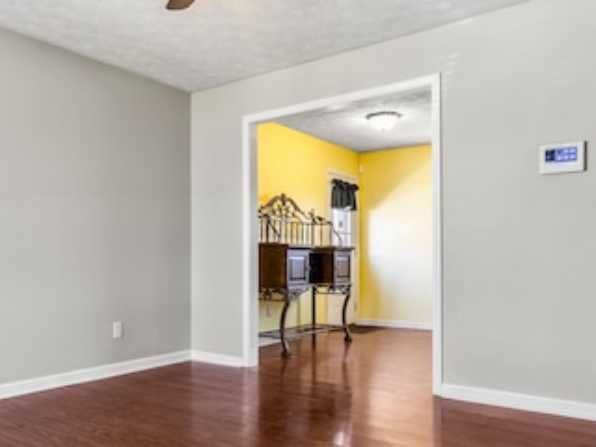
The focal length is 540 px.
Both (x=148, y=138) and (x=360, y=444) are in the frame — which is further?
(x=148, y=138)

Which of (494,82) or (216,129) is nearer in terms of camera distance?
(494,82)

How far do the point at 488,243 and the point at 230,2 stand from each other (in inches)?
85.3

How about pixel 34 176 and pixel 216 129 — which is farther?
pixel 216 129

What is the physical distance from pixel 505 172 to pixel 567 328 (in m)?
0.99

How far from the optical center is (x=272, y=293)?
5.44 m

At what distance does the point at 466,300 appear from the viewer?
3.64m

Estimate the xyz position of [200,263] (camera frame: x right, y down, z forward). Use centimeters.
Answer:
(-90, 37, 482)

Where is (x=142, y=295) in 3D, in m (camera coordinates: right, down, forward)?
(-1.30, 0.60, 4.34)

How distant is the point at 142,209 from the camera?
440 centimetres

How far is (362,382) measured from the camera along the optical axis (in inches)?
159

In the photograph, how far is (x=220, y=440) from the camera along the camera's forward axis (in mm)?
2608

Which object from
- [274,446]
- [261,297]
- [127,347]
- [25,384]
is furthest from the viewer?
[261,297]

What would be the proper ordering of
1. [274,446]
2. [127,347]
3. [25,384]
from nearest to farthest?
[274,446] → [25,384] → [127,347]

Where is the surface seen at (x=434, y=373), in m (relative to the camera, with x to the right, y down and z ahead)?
(0.88, 1.00, 3.69)

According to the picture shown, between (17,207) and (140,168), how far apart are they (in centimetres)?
119

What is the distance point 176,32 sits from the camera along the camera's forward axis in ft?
12.0

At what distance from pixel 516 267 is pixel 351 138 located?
381 cm

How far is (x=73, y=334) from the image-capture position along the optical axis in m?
3.75

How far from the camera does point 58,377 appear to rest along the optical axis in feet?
11.8

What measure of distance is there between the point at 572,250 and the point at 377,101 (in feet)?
5.82

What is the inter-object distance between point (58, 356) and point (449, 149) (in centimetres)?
304

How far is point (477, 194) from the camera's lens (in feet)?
12.0
